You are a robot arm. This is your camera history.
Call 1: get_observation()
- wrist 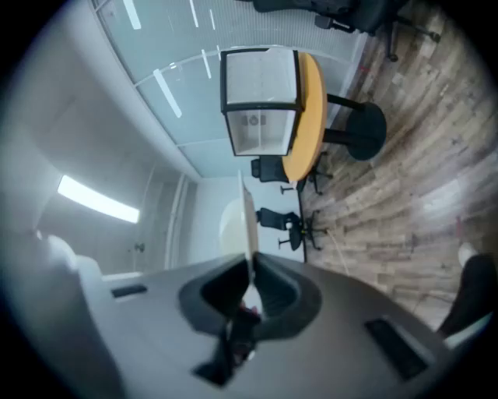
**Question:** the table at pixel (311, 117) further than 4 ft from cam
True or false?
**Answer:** false

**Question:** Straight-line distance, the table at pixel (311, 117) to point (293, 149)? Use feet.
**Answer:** approximately 1.1 ft

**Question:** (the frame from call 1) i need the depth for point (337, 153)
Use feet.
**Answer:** approximately 4.0 ft

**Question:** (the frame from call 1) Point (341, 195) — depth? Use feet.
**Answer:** approximately 3.9 ft

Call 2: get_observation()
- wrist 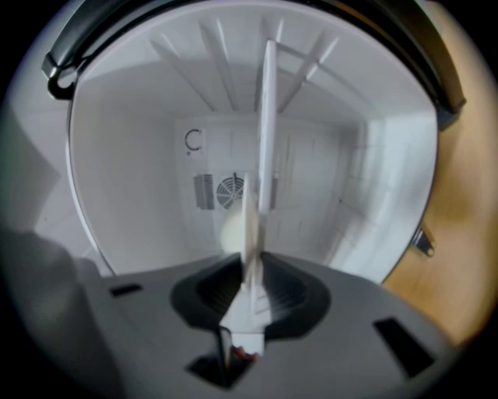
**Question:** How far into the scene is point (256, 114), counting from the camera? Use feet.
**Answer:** approximately 0.7 ft

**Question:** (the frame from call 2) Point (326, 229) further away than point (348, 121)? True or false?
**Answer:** true

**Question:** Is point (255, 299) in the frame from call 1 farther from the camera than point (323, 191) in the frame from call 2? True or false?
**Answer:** true

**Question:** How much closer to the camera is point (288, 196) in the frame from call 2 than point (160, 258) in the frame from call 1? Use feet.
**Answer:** 5.9 ft

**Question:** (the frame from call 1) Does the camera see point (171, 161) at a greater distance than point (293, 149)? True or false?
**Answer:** true

